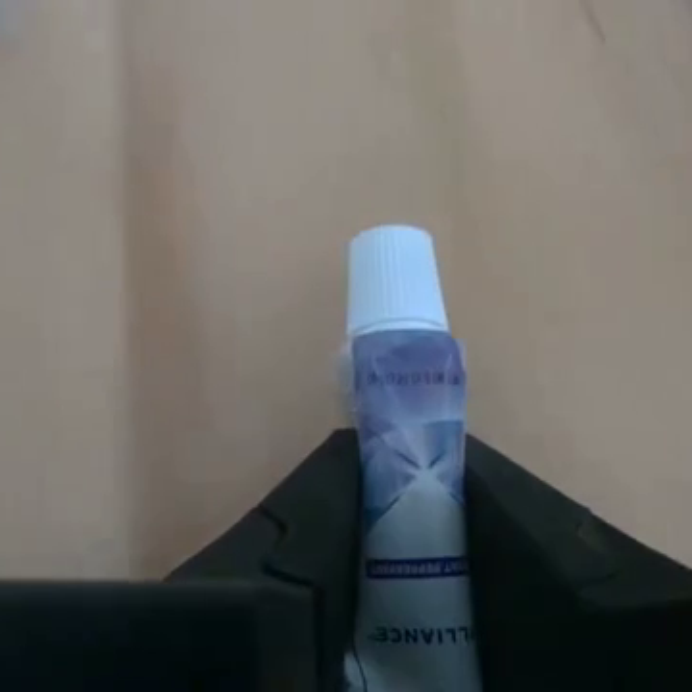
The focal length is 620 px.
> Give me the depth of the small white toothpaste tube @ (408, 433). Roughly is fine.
Close to 9 cm.
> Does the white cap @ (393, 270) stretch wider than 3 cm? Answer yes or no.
No
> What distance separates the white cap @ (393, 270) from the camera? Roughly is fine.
Looks like 10 cm.
